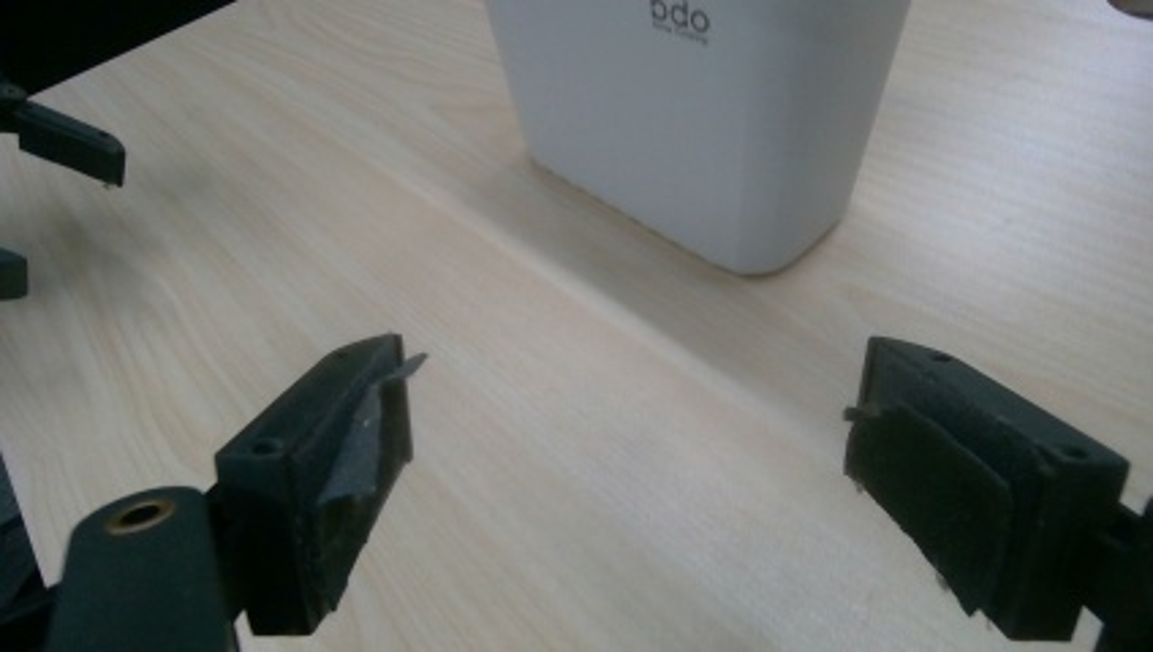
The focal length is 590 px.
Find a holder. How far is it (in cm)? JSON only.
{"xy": [708, 123], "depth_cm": 17.6}
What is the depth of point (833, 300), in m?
0.21
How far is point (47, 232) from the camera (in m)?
0.31
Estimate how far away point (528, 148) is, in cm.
27.2
